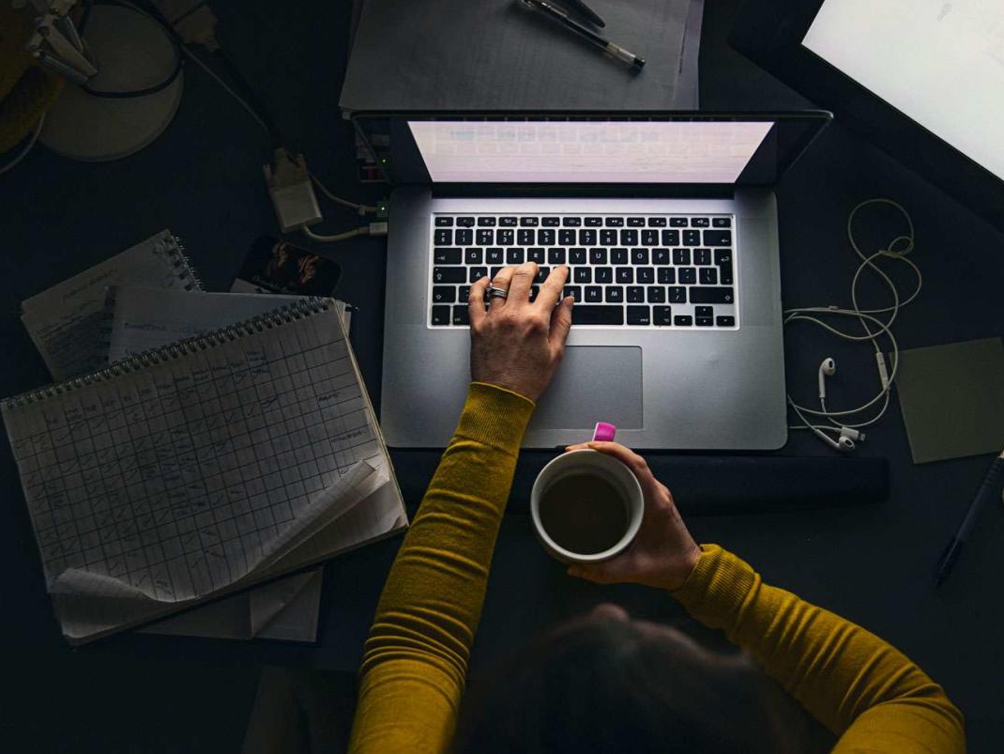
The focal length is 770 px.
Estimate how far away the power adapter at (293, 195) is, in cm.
84.4
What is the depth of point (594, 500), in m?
0.653
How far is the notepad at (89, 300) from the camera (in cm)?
81.0
